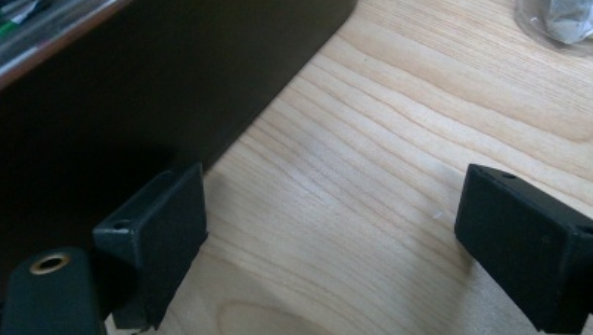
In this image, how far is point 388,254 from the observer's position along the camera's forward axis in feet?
0.319

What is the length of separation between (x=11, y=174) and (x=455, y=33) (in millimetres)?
161

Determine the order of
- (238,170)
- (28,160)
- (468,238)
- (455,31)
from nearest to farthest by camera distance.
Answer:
(28,160), (468,238), (238,170), (455,31)

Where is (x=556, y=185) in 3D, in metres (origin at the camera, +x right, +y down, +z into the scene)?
(0.088, 0.006, 0.107)

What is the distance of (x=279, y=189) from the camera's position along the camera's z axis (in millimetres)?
108

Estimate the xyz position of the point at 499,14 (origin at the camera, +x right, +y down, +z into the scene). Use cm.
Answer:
(9.5, -7.2, 14.8)

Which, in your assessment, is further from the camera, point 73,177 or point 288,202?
point 288,202

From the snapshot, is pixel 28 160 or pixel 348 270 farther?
pixel 348 270

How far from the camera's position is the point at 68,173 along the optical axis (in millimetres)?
63

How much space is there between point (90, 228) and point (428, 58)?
135 millimetres

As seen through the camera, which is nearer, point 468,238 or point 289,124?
point 468,238

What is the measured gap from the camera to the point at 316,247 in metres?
0.099

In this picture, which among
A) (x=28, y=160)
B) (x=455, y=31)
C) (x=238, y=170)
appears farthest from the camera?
(x=455, y=31)

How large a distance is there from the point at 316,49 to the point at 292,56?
19 mm

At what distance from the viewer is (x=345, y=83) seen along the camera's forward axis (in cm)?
13.0

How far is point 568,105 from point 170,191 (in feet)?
0.479

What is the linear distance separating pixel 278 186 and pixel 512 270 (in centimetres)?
6.8

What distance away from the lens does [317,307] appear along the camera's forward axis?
0.298 ft

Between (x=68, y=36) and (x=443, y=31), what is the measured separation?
143 millimetres

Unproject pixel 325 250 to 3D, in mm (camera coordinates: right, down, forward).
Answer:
(9, 25, 98)

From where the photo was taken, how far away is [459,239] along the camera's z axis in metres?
0.097

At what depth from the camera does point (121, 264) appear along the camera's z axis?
0.057 metres

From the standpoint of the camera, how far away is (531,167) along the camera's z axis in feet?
0.362
